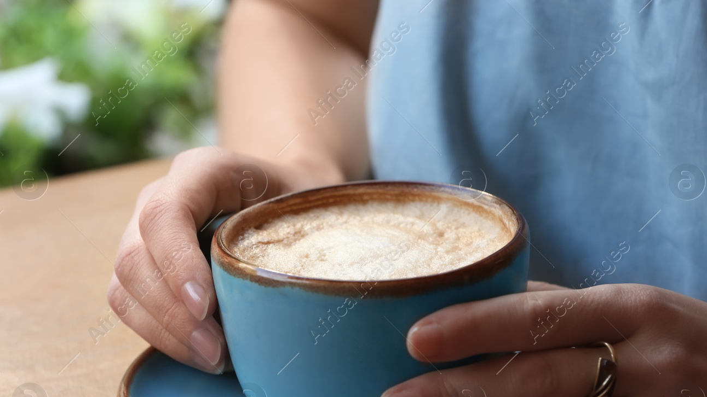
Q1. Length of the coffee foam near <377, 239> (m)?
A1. 0.103

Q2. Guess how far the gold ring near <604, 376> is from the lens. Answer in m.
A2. 0.374

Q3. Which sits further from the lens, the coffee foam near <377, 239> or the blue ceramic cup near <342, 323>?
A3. coffee foam

